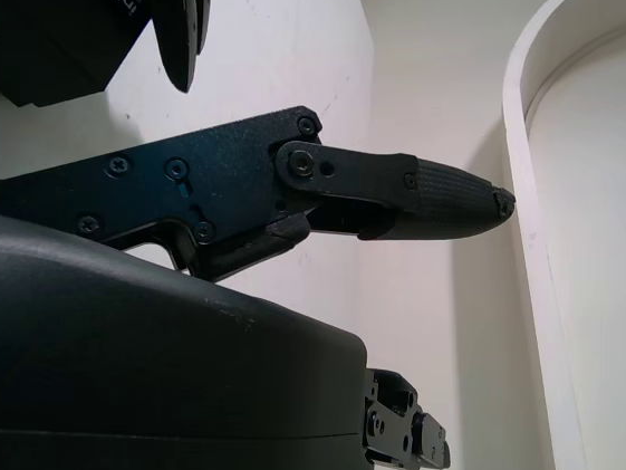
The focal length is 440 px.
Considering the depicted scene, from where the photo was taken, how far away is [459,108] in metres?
1.213

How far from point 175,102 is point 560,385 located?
0.657 m

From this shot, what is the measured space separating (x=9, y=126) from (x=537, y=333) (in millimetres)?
726

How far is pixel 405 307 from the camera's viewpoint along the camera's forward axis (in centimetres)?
108.3

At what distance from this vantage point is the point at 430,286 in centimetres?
108.0

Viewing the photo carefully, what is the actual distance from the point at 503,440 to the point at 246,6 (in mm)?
938

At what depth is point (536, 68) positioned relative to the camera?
38.13 inches

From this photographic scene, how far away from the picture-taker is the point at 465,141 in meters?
1.169

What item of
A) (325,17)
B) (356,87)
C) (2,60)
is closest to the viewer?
(2,60)

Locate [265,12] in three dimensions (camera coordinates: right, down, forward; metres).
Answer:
(-0.049, -0.226, 0.444)

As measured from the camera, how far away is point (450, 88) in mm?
1248

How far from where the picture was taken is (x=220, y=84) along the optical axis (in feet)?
1.182

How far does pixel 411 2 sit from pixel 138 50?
4.651 feet

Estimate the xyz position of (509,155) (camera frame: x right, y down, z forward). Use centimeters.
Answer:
(37.8, -15.3, 82.4)

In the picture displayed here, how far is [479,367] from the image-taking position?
97.4cm

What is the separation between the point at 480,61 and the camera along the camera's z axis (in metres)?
1.242

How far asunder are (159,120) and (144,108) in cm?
1.3

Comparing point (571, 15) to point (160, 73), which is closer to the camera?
point (160, 73)

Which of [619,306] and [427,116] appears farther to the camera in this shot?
[427,116]

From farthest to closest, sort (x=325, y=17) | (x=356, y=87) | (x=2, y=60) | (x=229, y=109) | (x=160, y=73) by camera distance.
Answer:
1. (x=356, y=87)
2. (x=325, y=17)
3. (x=229, y=109)
4. (x=160, y=73)
5. (x=2, y=60)

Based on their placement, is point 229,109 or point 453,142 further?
point 453,142

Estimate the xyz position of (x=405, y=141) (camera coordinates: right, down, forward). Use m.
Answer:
(0.266, -0.269, 1.243)

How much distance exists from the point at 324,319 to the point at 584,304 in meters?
0.602
